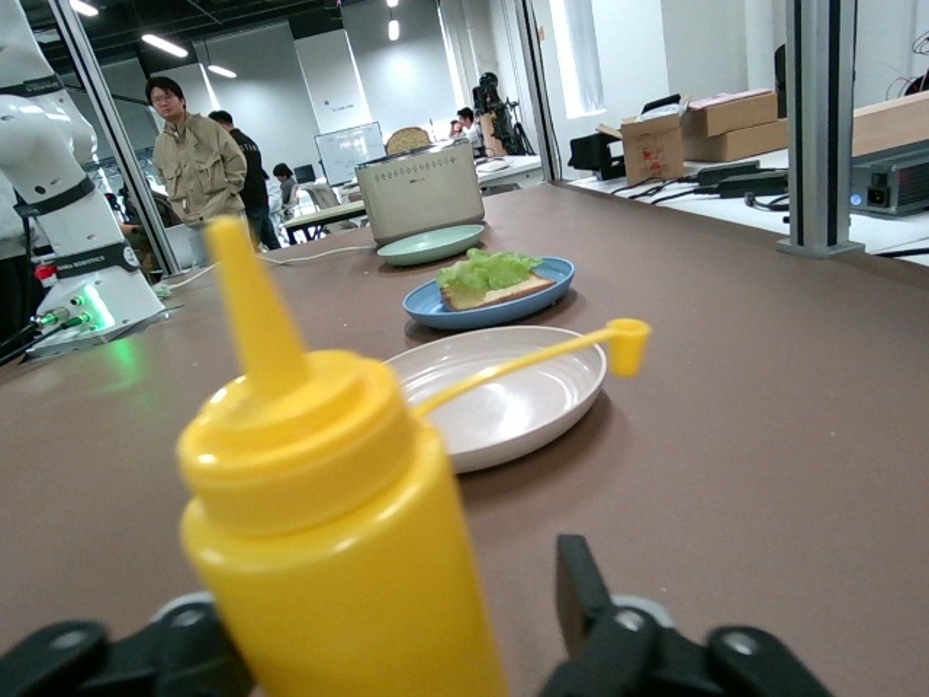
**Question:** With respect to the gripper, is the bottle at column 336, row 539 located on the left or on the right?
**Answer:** left

